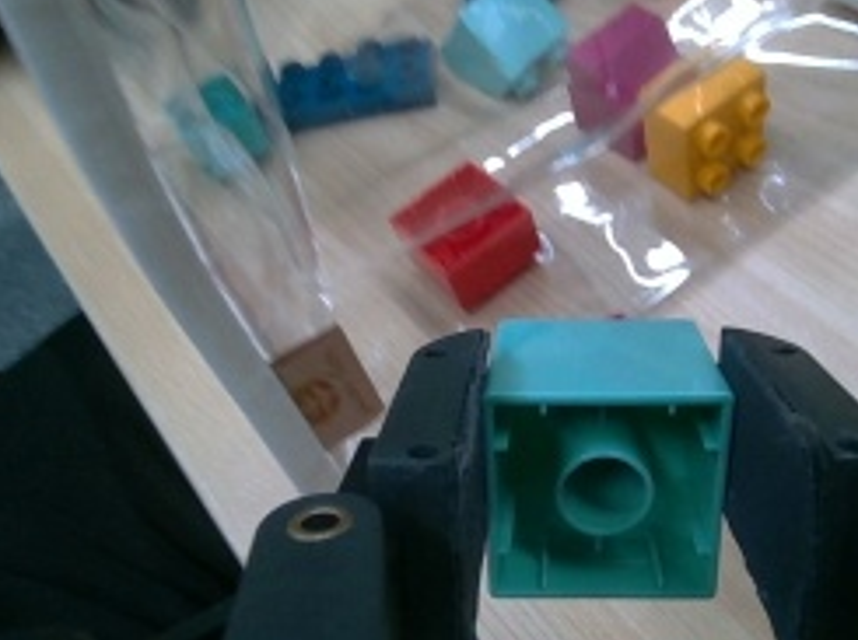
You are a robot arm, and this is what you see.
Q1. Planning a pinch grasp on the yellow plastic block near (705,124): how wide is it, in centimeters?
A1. 4 cm

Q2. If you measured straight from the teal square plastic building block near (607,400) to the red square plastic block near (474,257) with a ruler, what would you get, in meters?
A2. 0.14 m

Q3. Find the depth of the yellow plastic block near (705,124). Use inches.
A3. 8 in

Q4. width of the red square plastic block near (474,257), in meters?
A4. 0.03 m

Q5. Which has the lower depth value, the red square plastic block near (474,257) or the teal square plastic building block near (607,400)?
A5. the teal square plastic building block

